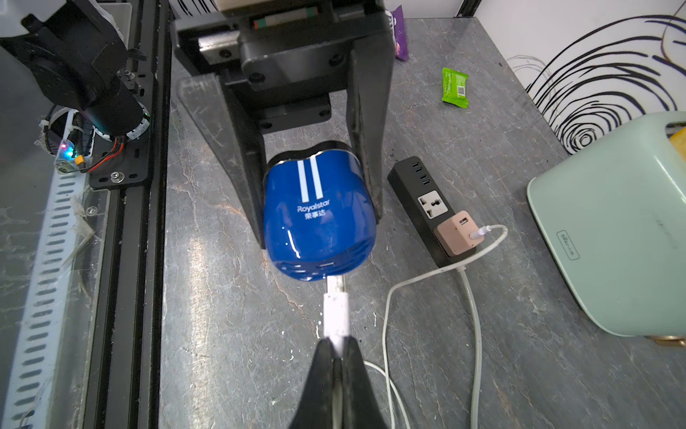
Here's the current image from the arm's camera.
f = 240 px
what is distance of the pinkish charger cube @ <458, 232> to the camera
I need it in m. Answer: 0.283 meters, roughly.
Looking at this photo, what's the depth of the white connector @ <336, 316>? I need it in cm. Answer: It's 9.1 centimeters away.
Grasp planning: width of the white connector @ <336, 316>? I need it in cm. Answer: Around 1.0 centimeters across.
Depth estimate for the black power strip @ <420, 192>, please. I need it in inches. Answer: The black power strip @ <420, 192> sits about 13.8 inches away.
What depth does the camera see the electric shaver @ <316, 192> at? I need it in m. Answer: About 0.108 meters.
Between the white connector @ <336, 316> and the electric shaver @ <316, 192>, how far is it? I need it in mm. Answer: About 49 millimeters, straight-line.
